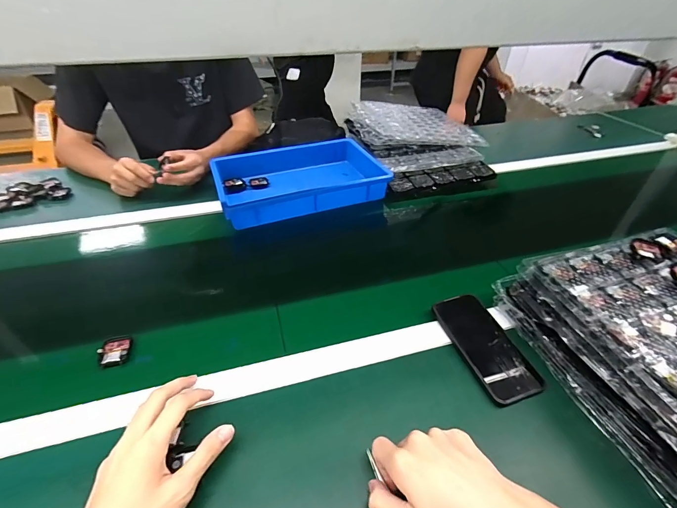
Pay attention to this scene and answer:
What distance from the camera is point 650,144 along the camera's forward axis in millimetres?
1175

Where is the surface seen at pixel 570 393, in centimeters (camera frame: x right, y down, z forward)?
(28.7, 17.2, 42.0)

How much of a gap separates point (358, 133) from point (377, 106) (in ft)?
0.366

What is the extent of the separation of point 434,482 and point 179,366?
337 mm

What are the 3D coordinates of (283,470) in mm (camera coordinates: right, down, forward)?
(-58, 229, 359)

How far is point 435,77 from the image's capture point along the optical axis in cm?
148.2

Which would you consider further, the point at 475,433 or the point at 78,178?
the point at 78,178

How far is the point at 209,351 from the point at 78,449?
30.7 cm

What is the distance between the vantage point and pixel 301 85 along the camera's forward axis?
170.1 centimetres

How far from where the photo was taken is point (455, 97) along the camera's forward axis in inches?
56.33

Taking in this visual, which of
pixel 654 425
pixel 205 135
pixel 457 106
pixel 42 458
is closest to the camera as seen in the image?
pixel 654 425

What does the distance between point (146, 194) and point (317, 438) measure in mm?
700

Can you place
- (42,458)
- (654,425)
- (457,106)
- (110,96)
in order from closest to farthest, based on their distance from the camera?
(654,425)
(42,458)
(110,96)
(457,106)

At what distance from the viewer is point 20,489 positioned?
47.7cm

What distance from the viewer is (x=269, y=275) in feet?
3.673

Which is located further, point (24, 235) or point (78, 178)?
point (78, 178)

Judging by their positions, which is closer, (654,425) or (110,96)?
(654,425)

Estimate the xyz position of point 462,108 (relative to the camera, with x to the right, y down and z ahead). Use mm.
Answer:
(532, -627, 1438)

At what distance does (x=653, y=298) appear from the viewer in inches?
16.34

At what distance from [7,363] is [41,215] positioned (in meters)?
0.484

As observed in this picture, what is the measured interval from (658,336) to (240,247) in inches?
38.49

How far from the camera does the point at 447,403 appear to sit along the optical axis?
421 millimetres

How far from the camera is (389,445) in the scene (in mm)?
332
